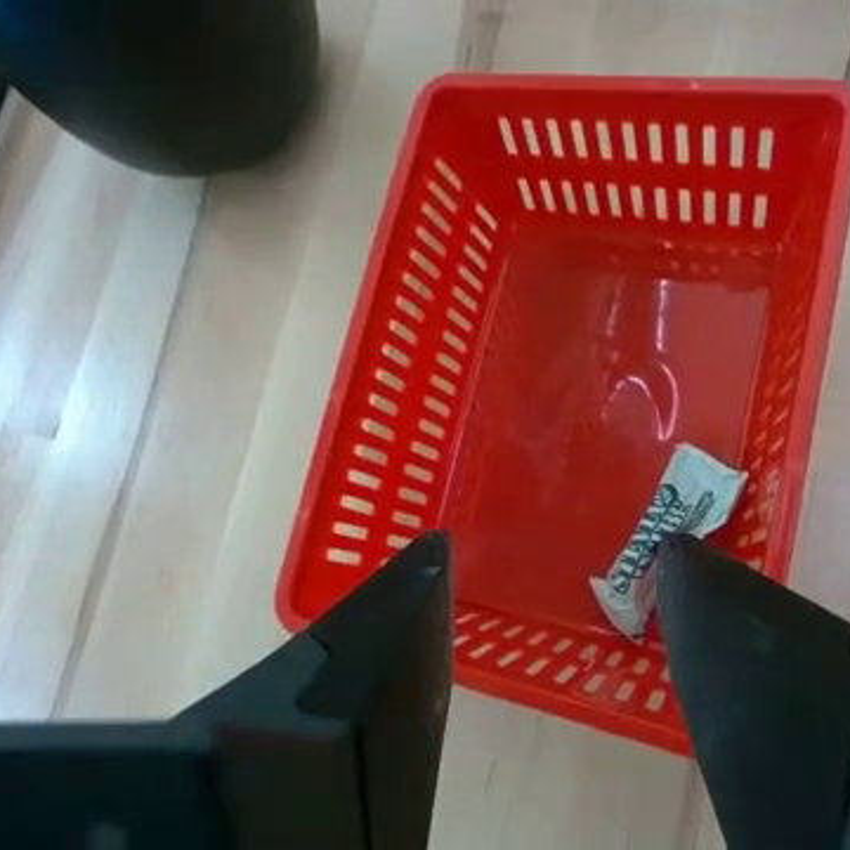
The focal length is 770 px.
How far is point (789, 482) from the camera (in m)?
0.159
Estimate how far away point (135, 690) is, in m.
0.256
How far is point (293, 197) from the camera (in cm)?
28.5
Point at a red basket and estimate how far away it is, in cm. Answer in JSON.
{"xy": [593, 308], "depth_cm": 23.6}
